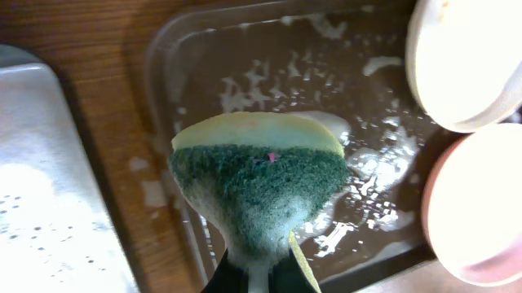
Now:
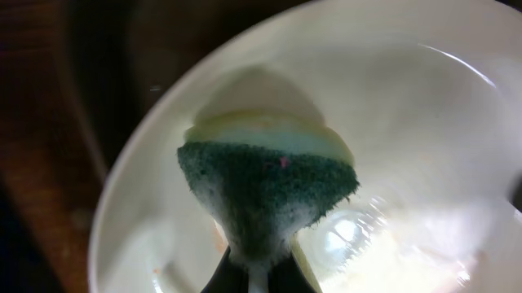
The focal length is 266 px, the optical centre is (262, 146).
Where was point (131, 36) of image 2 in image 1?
[165, 66]
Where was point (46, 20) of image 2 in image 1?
[125, 62]
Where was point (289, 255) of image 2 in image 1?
on the gripper
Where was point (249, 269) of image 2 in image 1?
on the gripper
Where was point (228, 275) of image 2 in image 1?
on the gripper
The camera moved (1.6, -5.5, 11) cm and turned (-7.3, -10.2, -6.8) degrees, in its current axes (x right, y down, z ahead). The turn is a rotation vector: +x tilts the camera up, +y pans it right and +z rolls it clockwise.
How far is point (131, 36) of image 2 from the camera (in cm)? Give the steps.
In image 1: (165, 66)
Lens distortion: small
With the camera's turn undone = (165, 66) rotated by (7.3, 10.2, 6.8) degrees = (224, 24)
Disparity in x = 224 - 131 = 93 px
Pixels from centre = 224 - 262 = -38 px
Depth = (focal length * move right - pixels from centre * move ahead) / disparity = (266 * 1.6 - (-38) * 11) / 93 = (425.6 - (-418)) / 93 = 843.6 / 93 = 9.1 cm
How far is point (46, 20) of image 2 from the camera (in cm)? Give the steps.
In image 1: (125, 62)
Lens distortion: small
With the camera's turn undone = (125, 62) rotated by (7.3, 10.2, 6.8) degrees = (187, 17)
Disparity in x = 187 - 46 = 141 px
Pixels from centre = 187 - 262 = -75 px
Depth = (focal length * move right - pixels from centre * move ahead) / disparity = (266 * 1.6 - (-75) * 11) / 141 = (425.6 - (-825)) / 141 = 1250.6 / 141 = 8.9 cm
